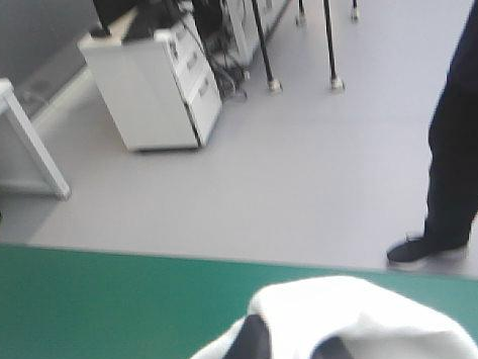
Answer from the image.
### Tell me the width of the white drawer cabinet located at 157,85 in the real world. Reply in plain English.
53 centimeters or so.

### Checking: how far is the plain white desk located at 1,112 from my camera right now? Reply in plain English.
I'd estimate 199 centimeters.

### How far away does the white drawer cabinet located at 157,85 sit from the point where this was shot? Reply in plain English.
The white drawer cabinet located at 157,85 sits about 224 centimeters away.

